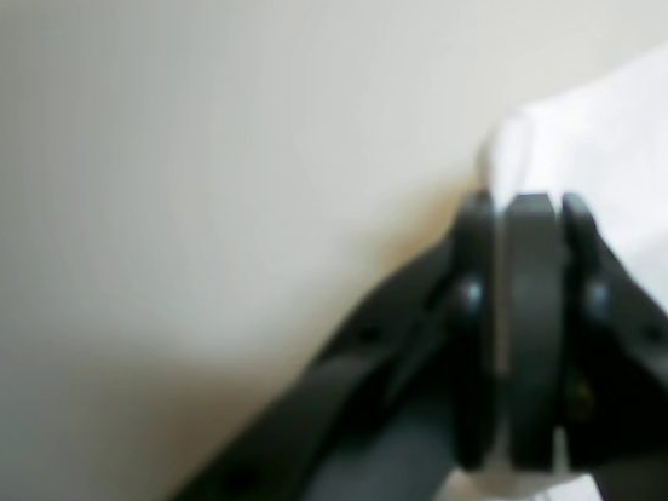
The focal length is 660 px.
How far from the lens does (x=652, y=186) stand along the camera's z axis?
144mm

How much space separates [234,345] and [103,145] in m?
0.085

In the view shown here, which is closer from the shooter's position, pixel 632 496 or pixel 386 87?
pixel 632 496

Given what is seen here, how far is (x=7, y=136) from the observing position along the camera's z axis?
28.4cm

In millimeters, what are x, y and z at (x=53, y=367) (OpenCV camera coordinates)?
(-99, 44, 280)

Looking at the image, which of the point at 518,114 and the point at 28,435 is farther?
the point at 28,435

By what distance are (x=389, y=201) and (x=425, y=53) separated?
0.042m

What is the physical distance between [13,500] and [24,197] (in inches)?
4.75

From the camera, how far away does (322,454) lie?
0.069 m

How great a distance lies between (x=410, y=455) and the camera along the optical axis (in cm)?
8.7

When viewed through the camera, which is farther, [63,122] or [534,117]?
[63,122]

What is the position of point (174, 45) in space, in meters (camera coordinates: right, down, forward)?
(-0.048, -0.065, 0.233)

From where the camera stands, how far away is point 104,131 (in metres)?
0.254

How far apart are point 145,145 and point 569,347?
18.3 centimetres

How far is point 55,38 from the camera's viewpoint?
265 mm

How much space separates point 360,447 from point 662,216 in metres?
0.106

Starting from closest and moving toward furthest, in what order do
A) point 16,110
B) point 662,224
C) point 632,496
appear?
point 632,496 → point 662,224 → point 16,110

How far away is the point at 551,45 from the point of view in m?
0.159

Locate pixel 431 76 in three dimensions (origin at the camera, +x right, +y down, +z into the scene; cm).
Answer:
(2.7, -4.7, 17.9)

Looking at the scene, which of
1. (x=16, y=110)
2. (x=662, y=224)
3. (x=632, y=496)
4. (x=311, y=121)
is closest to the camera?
(x=632, y=496)

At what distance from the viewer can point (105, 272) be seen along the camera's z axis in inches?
10.22

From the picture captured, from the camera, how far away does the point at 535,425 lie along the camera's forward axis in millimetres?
94
